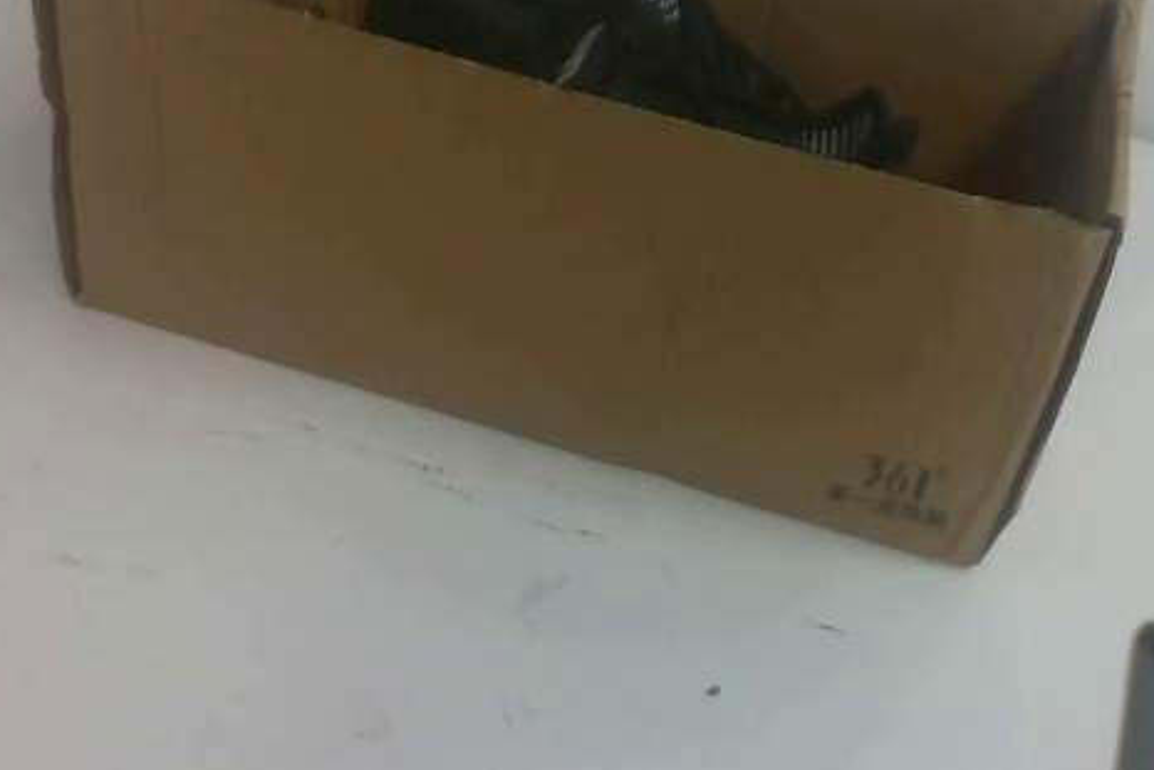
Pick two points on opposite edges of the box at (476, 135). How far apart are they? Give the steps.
Physical size ≈ 32.7 cm
Endpoints: (36, 30), (1105, 286)
Size in the image = sqrt((1105 - 36)^2 + (286 - 30)^2) = 1099 px
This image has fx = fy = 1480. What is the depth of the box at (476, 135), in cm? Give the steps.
Distance from the camera = focal length * physical size / size in the image = 1480 * 32.7 / 1099 = 44.0 cm
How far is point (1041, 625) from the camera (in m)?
0.445
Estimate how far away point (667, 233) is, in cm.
43.4
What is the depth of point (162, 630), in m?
0.401
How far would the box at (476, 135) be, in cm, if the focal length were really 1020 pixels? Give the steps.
Distance from the camera = focal length * physical size / size in the image = 1020 * 32.7 / 1099 = 30.3 cm
